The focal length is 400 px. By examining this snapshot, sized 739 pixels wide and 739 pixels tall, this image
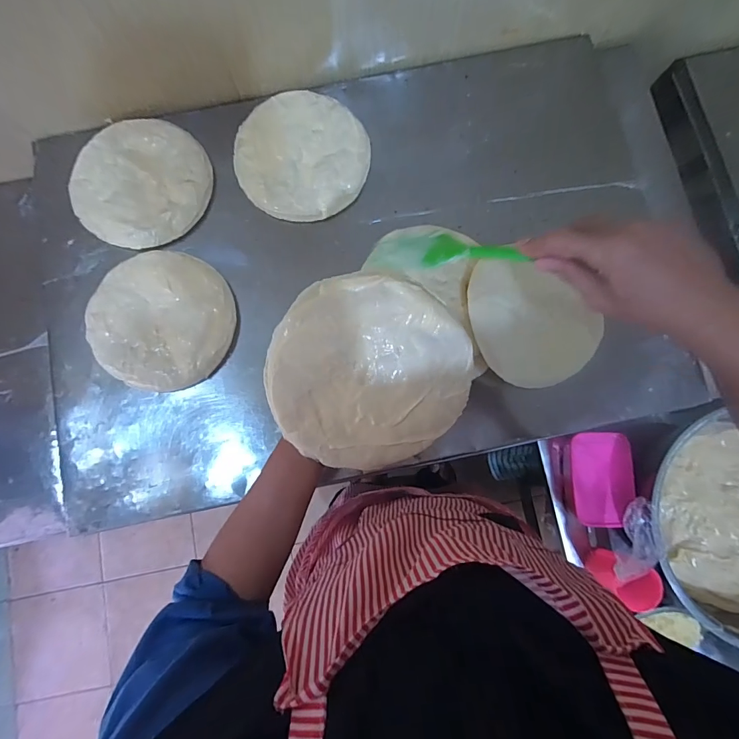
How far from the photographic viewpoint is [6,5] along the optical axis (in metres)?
0.460

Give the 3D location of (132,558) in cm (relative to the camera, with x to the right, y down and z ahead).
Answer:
(-78.9, 63.0, 132.4)

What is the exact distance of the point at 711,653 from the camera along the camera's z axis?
0.675 metres

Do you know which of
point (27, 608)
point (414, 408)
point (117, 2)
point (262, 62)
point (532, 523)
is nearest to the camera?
point (414, 408)

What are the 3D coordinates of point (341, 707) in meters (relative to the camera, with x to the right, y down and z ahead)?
(-0.014, 0.168, 0.198)

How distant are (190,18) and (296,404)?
0.528m

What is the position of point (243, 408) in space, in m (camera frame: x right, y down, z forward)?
(-0.186, 0.057, 0.587)

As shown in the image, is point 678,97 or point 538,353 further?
point 678,97

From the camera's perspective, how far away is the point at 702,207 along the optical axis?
2.429 feet

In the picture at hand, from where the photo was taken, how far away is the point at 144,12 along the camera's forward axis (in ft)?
1.633

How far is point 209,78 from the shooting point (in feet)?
1.945

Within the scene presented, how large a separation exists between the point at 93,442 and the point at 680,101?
1.152 metres

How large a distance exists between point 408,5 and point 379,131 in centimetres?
15.4

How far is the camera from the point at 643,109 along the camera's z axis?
64.0cm

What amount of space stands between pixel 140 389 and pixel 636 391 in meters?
0.687

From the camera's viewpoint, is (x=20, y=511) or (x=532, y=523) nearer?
(x=20, y=511)

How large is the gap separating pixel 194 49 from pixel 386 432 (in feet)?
1.926

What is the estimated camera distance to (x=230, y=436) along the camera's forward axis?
577 millimetres

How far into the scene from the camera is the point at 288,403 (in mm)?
373

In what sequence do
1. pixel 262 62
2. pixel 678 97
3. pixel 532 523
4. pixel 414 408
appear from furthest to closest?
pixel 532 523, pixel 678 97, pixel 262 62, pixel 414 408

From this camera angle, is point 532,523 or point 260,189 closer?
point 260,189

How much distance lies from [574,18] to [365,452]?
0.726 m

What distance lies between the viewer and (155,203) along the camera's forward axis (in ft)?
1.933
